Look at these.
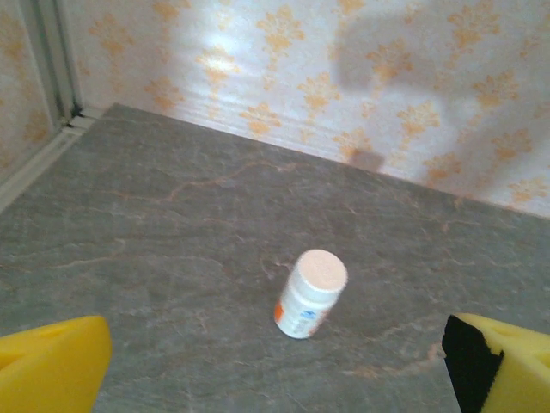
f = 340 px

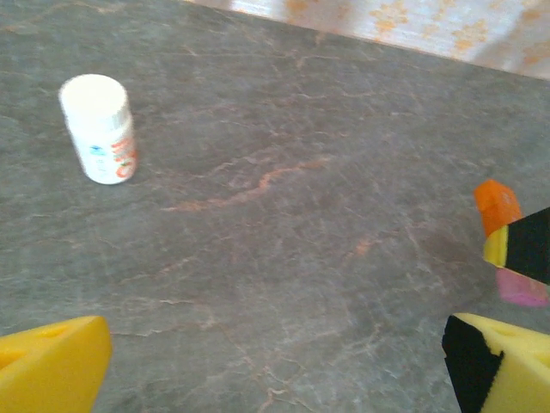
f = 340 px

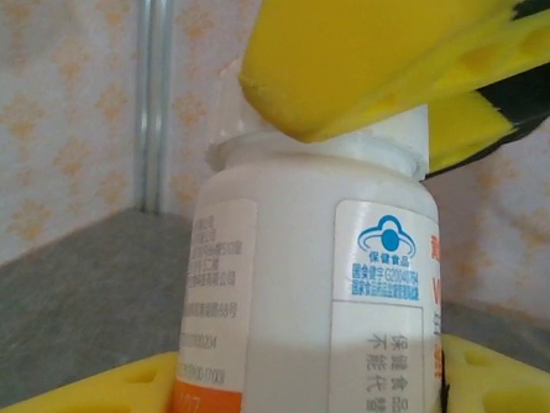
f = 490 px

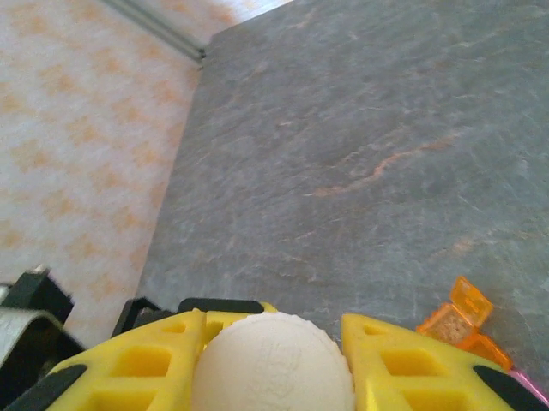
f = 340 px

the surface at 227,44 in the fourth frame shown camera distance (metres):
0.646
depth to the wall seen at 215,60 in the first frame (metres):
0.449
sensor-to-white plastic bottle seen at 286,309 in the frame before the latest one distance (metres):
0.063
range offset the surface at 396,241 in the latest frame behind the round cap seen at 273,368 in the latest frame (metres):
0.246
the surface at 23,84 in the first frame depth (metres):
0.431
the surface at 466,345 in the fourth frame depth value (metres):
0.246
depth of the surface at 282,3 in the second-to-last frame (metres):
0.064
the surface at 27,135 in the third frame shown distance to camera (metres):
0.561
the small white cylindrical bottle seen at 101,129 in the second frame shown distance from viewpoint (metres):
0.232
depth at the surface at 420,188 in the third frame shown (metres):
0.074
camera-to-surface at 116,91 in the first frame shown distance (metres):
0.497
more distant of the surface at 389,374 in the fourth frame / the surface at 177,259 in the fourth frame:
surface at 177,259 in the fourth frame
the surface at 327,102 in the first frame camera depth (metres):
0.468
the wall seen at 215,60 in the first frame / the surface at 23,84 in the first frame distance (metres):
0.247
